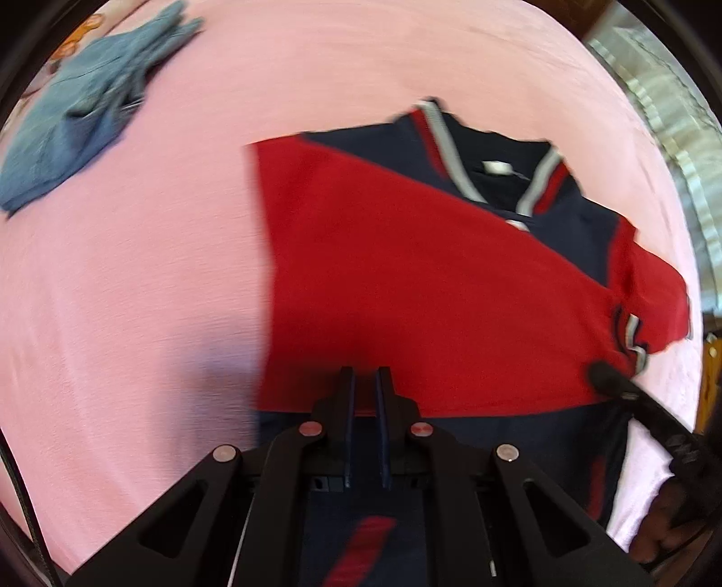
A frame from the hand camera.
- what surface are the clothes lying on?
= a pink sheet, likely on a bed
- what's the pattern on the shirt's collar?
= white and red stripes
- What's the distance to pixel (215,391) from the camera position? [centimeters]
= 12.7
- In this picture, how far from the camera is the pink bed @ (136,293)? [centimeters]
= 13.0
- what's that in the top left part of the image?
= It's a crumpled piece of blue denim clothing.
